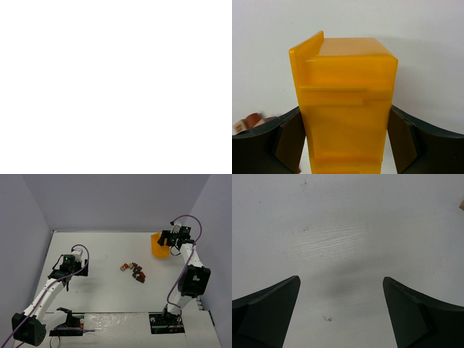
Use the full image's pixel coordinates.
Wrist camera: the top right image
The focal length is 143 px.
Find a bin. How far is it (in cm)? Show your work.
Position in the image: (346, 90)
Opposite edges: (298, 102), (391, 102)
Apparent size = 391 - 298 = 93 px
Physical size: about 7.8 cm
Depth = focal length * physical size / apparent size = 143 * 7.8 / 93 = 12.0 cm
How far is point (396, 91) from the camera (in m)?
0.29
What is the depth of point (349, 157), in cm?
13.6
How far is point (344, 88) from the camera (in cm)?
11.2
